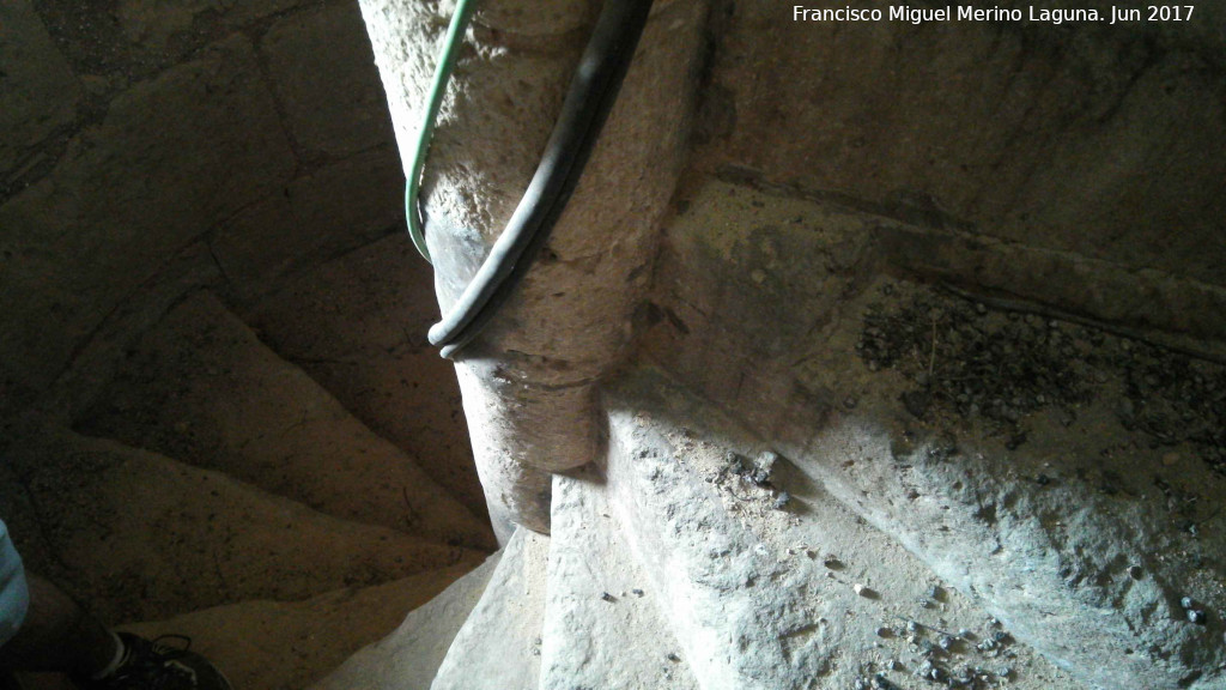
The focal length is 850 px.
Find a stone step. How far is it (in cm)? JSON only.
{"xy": [266, 425], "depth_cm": 143.1}
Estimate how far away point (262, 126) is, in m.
1.415
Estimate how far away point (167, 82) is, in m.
1.262
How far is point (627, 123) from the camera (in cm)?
65.7
